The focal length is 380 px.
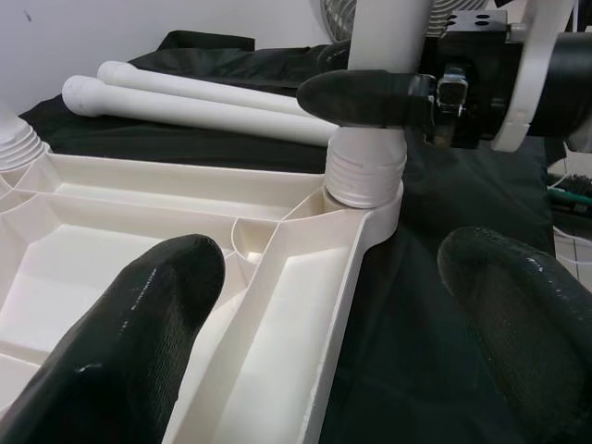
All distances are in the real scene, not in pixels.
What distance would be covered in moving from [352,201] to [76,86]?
1.099 ft

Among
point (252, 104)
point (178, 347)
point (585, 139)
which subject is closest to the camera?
point (178, 347)

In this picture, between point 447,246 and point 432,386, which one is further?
point 432,386

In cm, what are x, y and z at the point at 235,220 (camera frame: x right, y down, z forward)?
(-3.9, 0.0, 24.6)

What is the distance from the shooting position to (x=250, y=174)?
269 mm

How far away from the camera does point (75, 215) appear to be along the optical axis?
282 mm

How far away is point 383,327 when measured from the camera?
20.7 cm

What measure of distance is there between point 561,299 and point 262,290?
0.17 meters

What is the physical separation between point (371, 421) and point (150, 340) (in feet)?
0.47

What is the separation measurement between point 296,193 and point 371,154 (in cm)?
7.2

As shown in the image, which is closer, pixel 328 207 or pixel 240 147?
pixel 328 207

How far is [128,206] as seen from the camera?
0.872 feet

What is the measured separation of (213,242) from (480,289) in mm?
65

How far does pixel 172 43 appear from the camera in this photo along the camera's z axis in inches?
22.50

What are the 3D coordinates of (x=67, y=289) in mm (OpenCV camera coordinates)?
(-147, 44, 241)

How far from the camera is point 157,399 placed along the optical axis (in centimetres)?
6.6

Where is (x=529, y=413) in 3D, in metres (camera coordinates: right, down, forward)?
(0.044, 0.036, 0.069)

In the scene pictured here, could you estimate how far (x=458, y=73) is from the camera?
163mm

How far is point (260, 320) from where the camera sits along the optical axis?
21.2cm

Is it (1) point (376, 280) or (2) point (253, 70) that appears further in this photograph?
(2) point (253, 70)

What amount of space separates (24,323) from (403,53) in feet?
0.85

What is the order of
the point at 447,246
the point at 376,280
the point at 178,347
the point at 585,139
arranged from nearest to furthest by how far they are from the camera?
the point at 178,347
the point at 447,246
the point at 585,139
the point at 376,280

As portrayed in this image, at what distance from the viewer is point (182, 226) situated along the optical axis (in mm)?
259
